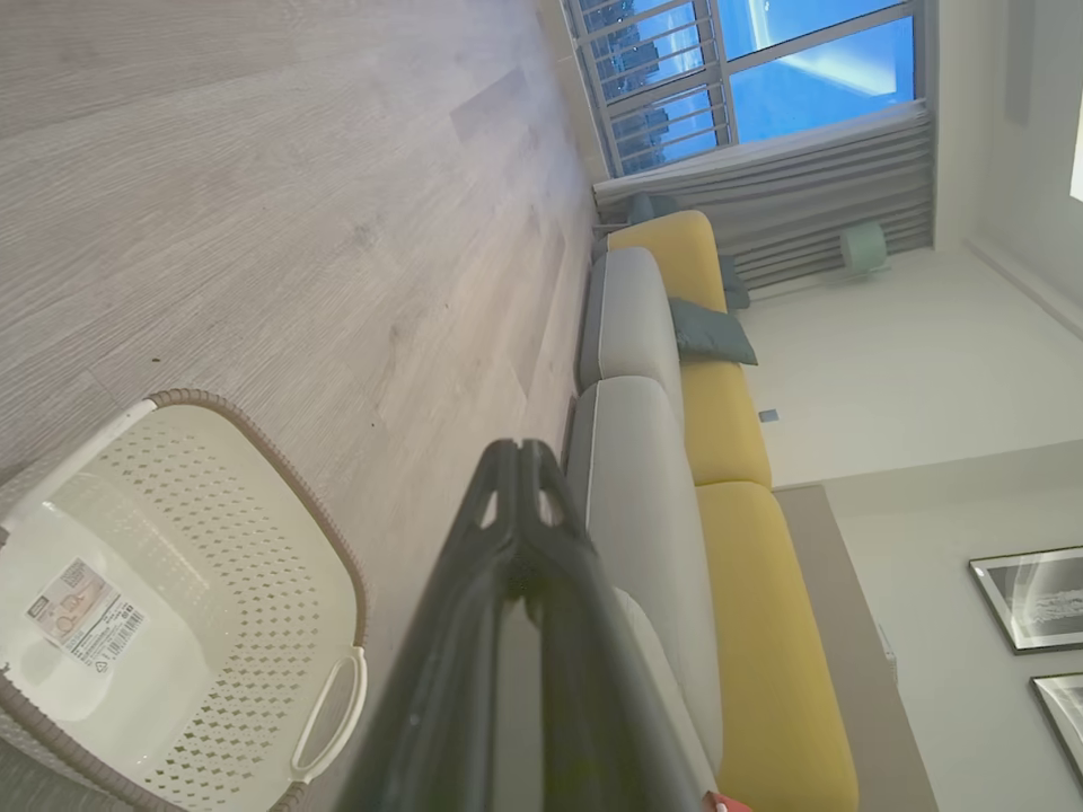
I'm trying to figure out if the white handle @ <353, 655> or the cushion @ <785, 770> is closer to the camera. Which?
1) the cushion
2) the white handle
2

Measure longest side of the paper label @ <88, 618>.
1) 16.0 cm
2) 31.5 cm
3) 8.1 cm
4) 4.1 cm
3

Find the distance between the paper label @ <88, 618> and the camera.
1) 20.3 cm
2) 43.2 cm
2

